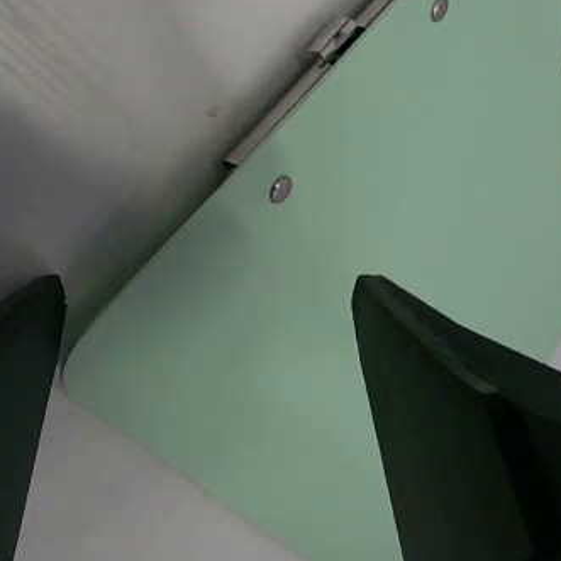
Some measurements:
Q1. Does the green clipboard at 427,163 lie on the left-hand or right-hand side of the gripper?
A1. For alignment with the green clipboard at 427,163, the direction of travel is right.

